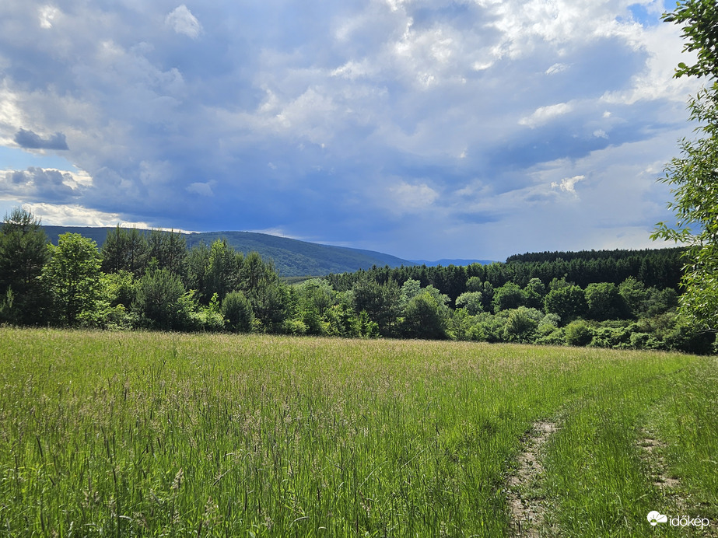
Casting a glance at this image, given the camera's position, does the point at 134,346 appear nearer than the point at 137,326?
Yes

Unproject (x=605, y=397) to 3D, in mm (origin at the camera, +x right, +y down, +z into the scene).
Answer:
(6825, 3563, 8688)

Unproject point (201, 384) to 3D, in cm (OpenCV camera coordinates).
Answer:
(-325, 238, 647)

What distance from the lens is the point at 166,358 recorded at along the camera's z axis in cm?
912

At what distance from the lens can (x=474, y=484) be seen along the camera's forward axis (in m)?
3.96

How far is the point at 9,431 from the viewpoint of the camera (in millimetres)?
3773

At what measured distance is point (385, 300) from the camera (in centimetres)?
6300

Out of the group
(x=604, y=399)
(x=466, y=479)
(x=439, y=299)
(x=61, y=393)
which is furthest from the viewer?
(x=439, y=299)

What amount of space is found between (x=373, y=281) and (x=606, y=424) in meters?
59.2

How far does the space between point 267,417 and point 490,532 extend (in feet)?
10.7

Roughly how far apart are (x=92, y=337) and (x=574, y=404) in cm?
1693

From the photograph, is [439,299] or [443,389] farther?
[439,299]

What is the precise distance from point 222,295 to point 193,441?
187 feet

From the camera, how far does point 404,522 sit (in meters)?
3.12

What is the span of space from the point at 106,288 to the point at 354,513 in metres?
40.4

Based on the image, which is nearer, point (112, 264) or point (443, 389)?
point (443, 389)

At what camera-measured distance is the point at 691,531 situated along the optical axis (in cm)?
321

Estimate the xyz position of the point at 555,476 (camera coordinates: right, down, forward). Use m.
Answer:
(2.75, 2.91, 4.41)

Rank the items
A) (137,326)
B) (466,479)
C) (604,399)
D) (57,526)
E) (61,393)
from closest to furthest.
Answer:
(57,526) → (466,479) → (61,393) → (604,399) → (137,326)

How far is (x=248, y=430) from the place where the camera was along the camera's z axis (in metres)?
4.05

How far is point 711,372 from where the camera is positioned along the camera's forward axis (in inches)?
496

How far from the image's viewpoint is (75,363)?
7.67 metres

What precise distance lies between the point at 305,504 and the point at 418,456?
1939 millimetres
